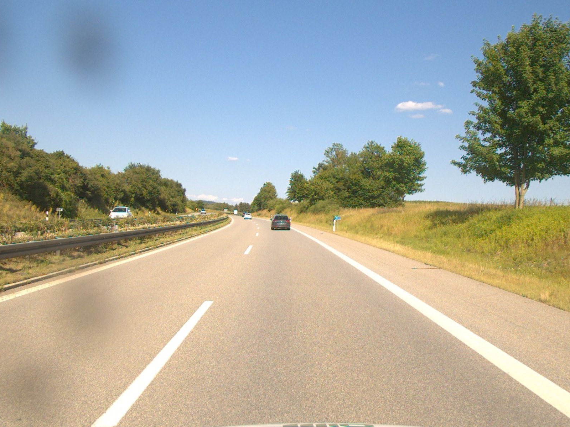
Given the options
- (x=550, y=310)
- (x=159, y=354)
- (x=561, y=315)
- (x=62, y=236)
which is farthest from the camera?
(x=62, y=236)

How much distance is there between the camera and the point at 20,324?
814cm

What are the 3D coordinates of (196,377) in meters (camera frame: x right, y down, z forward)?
(-0.88, 1.54, 5.72)

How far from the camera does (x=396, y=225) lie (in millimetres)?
44695

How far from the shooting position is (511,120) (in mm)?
31310

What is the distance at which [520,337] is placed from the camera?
731cm

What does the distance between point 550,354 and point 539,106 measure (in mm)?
22065

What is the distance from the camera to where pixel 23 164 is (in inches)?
2223

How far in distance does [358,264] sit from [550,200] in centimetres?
1695

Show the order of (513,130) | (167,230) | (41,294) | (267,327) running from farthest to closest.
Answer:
(167,230)
(513,130)
(41,294)
(267,327)

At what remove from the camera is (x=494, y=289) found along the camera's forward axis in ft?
39.8

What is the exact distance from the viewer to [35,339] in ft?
23.6

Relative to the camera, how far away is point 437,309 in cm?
950

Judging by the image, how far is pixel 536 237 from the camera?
21688mm

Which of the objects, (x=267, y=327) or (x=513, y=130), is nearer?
(x=267, y=327)

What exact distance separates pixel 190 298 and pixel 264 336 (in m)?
3.70

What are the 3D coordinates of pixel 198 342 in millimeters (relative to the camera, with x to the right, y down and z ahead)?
(-1046, 1501, 7040)

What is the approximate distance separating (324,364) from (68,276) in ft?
33.2

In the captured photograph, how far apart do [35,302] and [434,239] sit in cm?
2572

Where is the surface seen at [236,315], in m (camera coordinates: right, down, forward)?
(-0.75, 1.51, 8.96)

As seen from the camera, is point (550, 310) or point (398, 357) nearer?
point (398, 357)

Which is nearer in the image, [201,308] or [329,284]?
[201,308]

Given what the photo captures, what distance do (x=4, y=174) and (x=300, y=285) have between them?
50.0 meters
